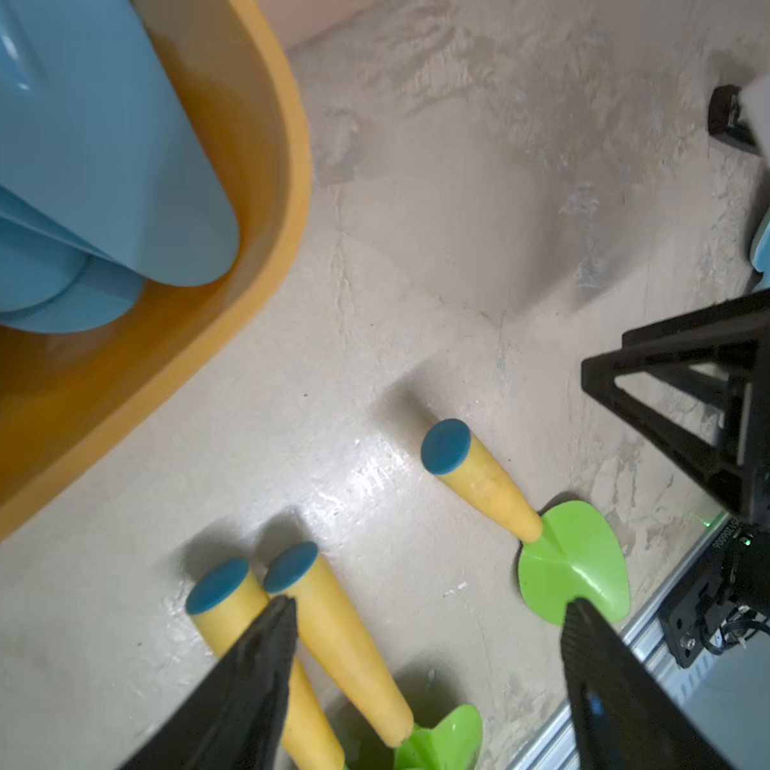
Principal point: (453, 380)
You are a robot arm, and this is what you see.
1. Please determine the vector pointing from the gripper's fingertips to the handle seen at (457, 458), with components in cm along the camera axes (x right, y down, z forward).
[0.9, -1.5, 9.9]
